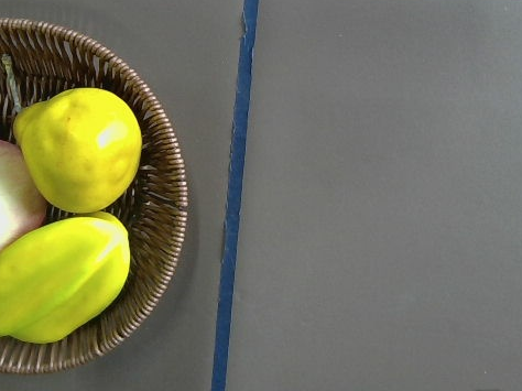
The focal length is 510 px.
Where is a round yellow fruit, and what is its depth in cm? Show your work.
Position in the image: (79, 138)
Edges: (60, 94), (108, 205)
Size in pixels = sqrt((108 - 60)**2 + (205 - 94)**2) = 121 px
Actual size ~ 7.3 cm
Depth = focal length * actual size / size in pixels = 510 * 7.3 / 121 = 30.8 cm
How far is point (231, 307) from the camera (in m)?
0.363
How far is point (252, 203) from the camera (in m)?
0.360
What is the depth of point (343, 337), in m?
0.358
